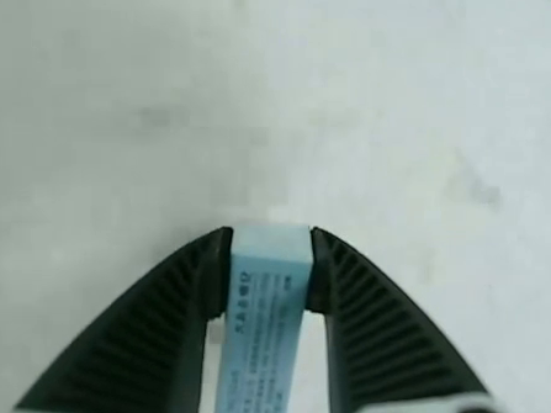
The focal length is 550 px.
What's the depth of point [509, 101] in this frame?
5.6 in.
Estimate the camera's range to point [64, 326].
6.3 in.
distance from camera to point [96, 281]?
6.2 in.
